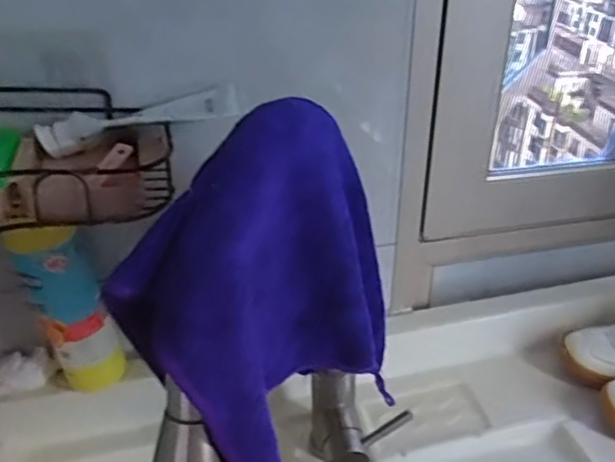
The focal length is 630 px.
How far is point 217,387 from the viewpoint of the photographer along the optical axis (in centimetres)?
34.2

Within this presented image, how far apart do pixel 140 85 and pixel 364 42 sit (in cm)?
20.5

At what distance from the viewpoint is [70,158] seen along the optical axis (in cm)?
55.0

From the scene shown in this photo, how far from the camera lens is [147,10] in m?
0.555

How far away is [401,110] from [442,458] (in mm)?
372

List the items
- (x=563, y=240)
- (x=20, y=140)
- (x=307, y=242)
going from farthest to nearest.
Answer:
(x=563, y=240)
(x=20, y=140)
(x=307, y=242)

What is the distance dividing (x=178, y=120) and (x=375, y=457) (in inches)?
15.54

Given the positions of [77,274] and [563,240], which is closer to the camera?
[77,274]

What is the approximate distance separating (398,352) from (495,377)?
0.403 feet

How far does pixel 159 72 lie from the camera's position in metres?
0.579

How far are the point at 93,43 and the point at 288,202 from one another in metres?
0.272

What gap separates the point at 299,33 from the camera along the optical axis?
0.577 m

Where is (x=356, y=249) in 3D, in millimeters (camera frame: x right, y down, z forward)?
(38, 13, 457)

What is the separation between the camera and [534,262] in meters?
0.824

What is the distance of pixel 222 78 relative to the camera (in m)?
0.594

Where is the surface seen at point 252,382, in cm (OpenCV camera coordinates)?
(-3.0, 8.6, 36.6)

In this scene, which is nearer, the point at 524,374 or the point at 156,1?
the point at 156,1

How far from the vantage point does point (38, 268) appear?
58.0 centimetres

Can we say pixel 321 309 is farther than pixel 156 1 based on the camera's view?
No

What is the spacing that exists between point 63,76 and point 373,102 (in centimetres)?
27.4

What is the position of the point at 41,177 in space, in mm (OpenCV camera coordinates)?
(-176, -36, 457)

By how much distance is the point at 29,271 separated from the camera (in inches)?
22.80

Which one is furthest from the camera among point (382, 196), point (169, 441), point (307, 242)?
point (382, 196)
